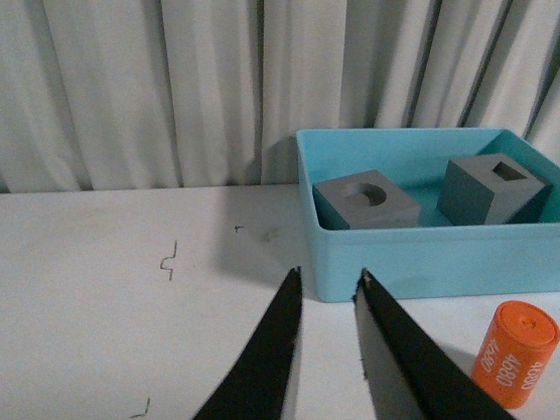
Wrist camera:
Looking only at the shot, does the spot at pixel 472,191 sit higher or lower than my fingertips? higher
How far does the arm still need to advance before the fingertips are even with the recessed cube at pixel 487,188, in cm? roughly 33.7 centimetres
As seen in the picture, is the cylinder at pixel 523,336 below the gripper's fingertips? yes
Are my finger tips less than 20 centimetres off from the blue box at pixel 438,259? no
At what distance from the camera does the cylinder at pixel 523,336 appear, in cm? roughly 29.8 centimetres
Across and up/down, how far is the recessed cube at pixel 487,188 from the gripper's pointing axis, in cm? 23.6 centimetres to the right, 17.3 centimetres down
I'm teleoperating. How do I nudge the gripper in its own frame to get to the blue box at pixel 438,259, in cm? 14.5 centimetres to the right, 19.3 centimetres down, 23.3 centimetres forward
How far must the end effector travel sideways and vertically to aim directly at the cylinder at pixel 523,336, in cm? 17.0 centimetres to the right, 17.7 centimetres down
